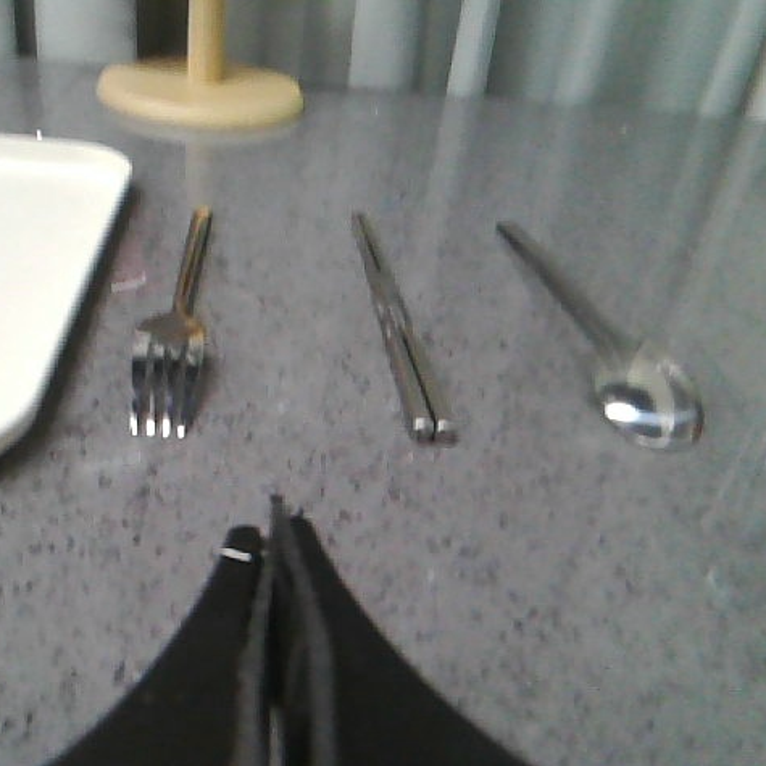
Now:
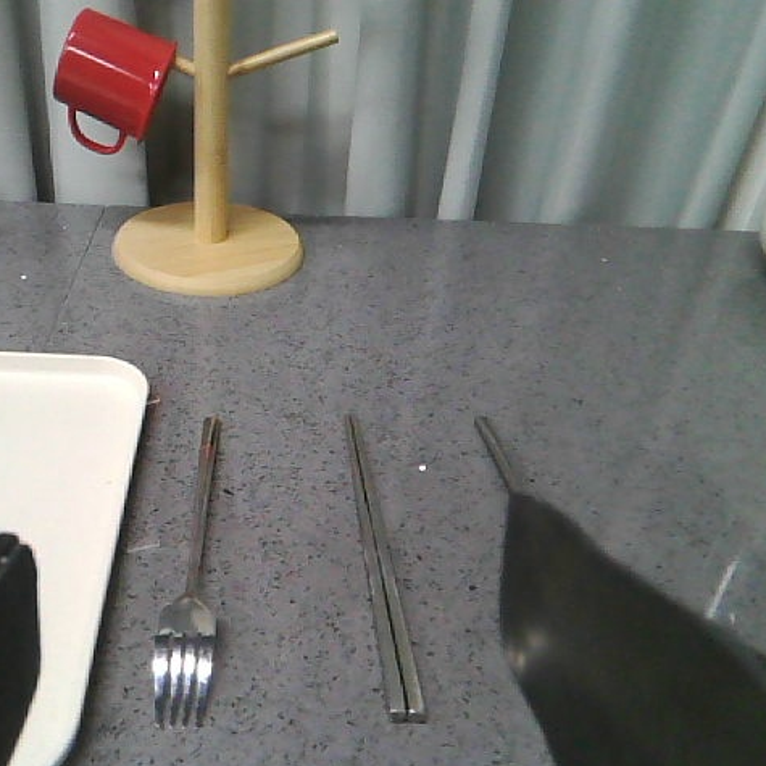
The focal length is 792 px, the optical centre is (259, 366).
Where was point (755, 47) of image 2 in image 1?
out of view
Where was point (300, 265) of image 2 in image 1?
[301, 111]
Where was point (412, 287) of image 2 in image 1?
[422, 135]
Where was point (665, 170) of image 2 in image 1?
[685, 50]
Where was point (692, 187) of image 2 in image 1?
[713, 72]
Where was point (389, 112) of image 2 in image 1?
out of view
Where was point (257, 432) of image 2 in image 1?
[254, 221]
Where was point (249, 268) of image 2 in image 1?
[246, 104]
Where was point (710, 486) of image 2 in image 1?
[761, 284]
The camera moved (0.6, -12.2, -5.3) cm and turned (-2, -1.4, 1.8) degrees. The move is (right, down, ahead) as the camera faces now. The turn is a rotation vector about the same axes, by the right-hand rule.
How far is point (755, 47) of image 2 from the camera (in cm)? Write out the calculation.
Match in image 1: out of view, so can't triangulate
Depth ≈ 62.6 cm
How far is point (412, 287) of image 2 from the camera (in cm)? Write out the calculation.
Match in image 1: (422, 135)
Lens distortion: small
Corrected for the turn = (422, 135) rotated by (2, 1.4, -1.8) degrees = (436, 98)
Parallax in y = 98 - 287 = -189 px
Pixels from centre = 98 - 366 = -268 px
Depth = (focal length * move down - pixels from centre * move ahead) / parallax = (792 * (-12.2) - (-268) * (-5.3)) / (-189) = (-9662.4 - 1420.4) / (-189) = -11082.8 / (-189) = 58.6 cm
